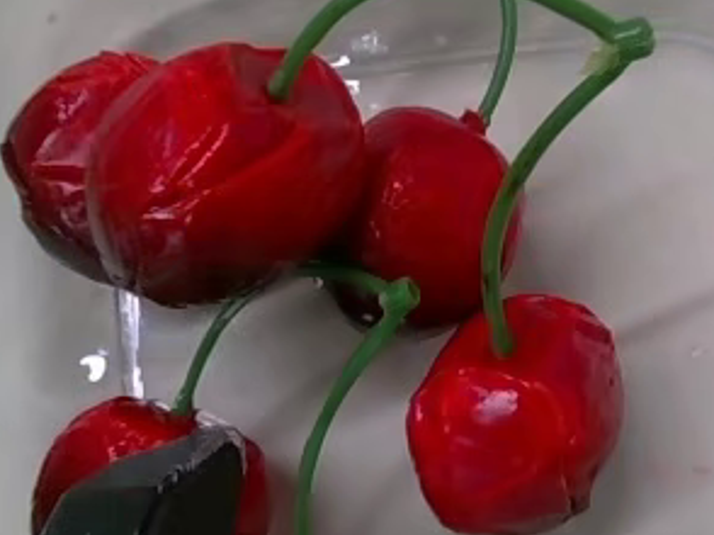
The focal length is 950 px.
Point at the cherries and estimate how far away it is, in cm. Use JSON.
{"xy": [513, 417], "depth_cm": 10.8}
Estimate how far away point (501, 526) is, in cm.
11.3
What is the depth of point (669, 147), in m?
0.139
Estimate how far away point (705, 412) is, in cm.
13.5
